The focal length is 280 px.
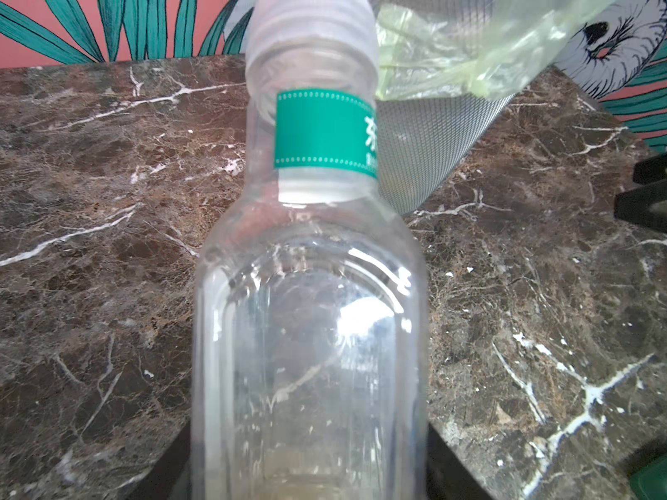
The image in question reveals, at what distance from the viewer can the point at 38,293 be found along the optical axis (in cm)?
23.9

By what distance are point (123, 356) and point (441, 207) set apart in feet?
1.277

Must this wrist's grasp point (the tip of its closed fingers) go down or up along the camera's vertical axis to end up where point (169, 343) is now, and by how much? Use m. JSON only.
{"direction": "down", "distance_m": 0.032}

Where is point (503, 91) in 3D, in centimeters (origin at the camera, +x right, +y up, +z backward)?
(9.5, 8.4, -16.8)

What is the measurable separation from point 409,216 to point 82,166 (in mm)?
410

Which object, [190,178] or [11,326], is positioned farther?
[190,178]

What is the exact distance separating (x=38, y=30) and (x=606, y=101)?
1046 mm

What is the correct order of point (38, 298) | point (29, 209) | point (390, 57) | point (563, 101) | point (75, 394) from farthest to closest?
point (563, 101)
point (29, 209)
point (38, 298)
point (75, 394)
point (390, 57)

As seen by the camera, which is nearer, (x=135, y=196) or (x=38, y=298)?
(x=38, y=298)

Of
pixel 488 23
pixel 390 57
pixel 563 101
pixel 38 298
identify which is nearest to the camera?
pixel 488 23

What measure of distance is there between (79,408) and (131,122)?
12.83 inches

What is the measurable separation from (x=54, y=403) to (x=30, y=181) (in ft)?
0.792

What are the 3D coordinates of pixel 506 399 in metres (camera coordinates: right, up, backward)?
(0.161, -0.132, -0.289)

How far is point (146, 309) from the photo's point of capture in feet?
0.834

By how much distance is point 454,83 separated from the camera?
16.9 cm

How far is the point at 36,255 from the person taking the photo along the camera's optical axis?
25.3 centimetres

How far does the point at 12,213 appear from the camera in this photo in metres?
0.266

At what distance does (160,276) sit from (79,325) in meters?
0.077

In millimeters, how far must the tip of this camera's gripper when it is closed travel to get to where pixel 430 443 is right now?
41

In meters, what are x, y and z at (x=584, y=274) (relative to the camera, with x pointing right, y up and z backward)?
(0.304, -0.028, -0.381)

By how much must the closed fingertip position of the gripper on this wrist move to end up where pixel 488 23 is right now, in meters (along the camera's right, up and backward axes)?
(0.087, 0.153, -0.051)

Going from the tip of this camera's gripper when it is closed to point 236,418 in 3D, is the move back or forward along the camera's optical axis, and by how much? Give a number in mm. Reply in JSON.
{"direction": "back", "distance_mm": 42}

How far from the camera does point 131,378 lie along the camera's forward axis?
8.96 inches

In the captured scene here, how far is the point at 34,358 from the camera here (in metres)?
0.218

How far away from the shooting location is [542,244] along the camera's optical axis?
0.393 metres

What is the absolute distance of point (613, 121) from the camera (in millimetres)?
569

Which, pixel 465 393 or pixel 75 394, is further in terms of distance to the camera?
pixel 465 393
